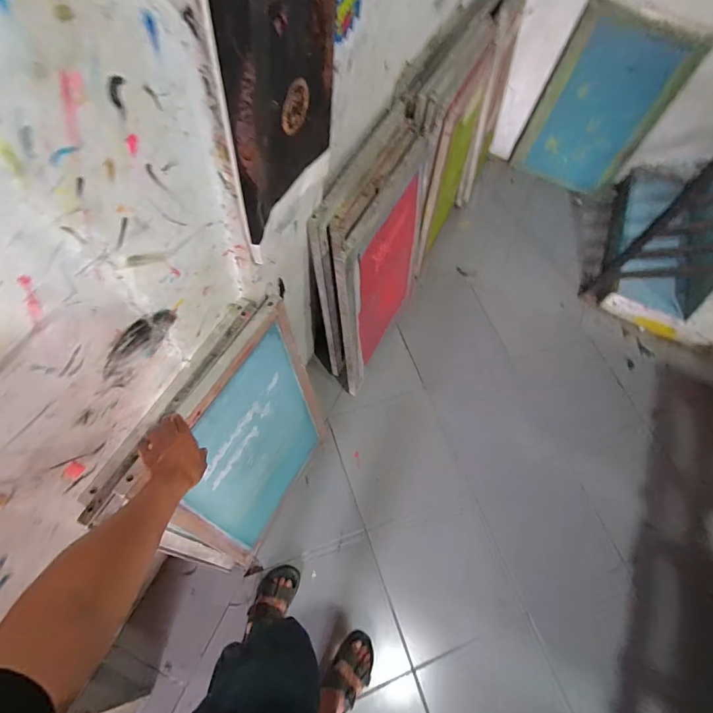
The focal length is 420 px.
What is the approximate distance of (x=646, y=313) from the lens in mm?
1971

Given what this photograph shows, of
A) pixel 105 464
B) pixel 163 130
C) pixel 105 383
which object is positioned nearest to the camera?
pixel 163 130

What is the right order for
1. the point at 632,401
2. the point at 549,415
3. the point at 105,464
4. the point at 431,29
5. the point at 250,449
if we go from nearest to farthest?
the point at 105,464 < the point at 250,449 < the point at 431,29 < the point at 632,401 < the point at 549,415

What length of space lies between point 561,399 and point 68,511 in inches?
75.89

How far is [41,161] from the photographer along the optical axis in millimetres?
378

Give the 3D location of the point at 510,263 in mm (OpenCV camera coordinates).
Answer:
(762, -459, 2080)

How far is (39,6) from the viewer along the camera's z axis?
32.2cm

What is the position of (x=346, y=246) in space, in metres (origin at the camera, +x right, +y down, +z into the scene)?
(-0.022, -0.254, 0.966)

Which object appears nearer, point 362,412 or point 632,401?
point 362,412

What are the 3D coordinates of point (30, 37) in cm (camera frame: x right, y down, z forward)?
(-25.4, -24.8, 32.7)

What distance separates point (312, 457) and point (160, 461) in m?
0.90

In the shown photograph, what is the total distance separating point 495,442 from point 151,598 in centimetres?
130.3

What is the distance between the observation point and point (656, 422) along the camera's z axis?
1.78m

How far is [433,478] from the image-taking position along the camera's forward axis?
1616mm

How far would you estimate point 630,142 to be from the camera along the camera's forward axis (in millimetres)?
2251

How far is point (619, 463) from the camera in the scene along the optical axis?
1838mm

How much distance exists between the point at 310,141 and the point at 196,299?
35.7 centimetres

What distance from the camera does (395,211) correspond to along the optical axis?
1180 mm

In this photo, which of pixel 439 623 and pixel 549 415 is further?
pixel 549 415

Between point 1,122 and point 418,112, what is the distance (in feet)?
3.90

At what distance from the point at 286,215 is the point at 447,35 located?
115.5 cm

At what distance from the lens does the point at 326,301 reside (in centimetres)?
123.6
